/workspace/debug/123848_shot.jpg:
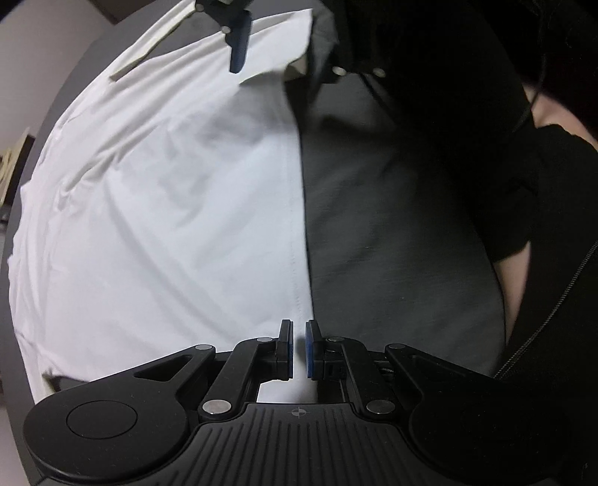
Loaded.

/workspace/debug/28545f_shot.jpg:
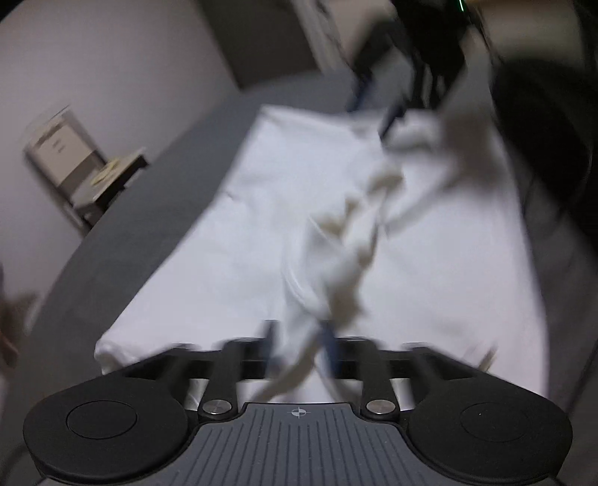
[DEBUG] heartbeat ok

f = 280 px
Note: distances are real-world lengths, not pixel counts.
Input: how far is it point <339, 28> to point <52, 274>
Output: 2.711 m.
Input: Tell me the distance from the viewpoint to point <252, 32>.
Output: 2.018 m.
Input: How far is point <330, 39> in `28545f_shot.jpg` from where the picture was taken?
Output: 1.780 m.
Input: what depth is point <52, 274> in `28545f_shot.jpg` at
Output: 1.225 m.
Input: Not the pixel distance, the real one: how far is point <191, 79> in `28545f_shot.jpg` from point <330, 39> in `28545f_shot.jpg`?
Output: 1.257 m.
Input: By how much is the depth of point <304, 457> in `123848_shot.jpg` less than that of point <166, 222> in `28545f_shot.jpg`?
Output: 0.375 m.
